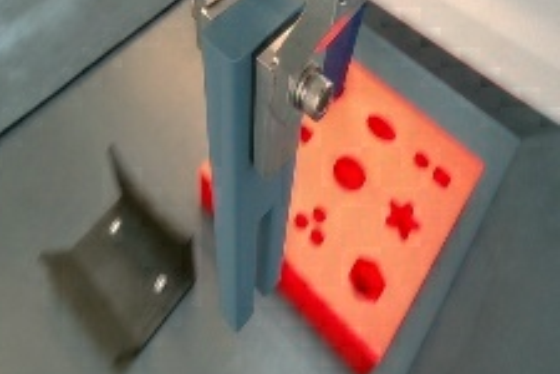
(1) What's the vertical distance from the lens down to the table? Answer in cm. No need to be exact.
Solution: about 39 centimeters
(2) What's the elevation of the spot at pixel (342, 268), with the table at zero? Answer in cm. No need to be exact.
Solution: about 5 centimeters
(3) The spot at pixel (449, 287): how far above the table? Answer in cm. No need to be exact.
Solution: about 0 centimeters
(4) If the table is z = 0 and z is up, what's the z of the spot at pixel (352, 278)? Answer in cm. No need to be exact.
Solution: about 4 centimeters
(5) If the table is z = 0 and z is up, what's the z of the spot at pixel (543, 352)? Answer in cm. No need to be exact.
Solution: about 8 centimeters
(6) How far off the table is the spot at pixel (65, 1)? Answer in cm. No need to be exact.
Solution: about 5 centimeters
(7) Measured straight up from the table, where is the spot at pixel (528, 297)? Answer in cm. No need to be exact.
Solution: about 6 centimeters
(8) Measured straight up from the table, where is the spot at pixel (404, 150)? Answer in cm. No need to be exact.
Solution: about 5 centimeters
